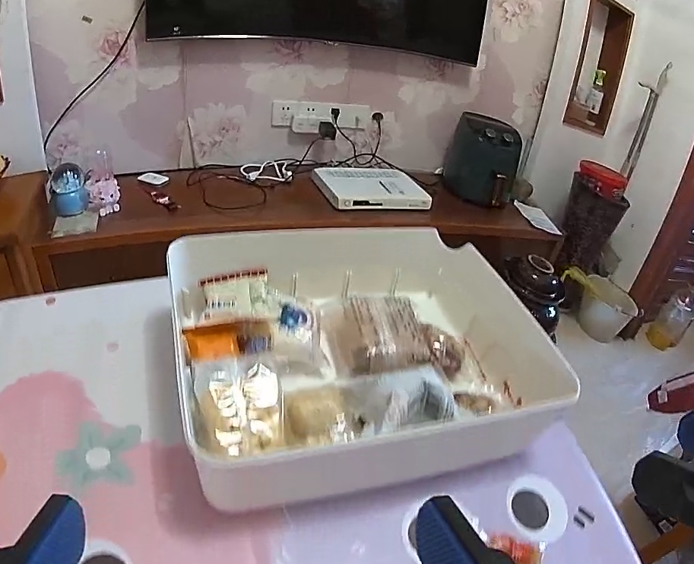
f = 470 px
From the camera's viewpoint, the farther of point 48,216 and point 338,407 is point 48,216.
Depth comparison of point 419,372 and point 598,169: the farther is point 598,169.
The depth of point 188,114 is 54.5 inches.
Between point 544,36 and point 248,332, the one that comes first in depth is point 248,332.
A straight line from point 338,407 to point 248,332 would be 4.2 inches long.
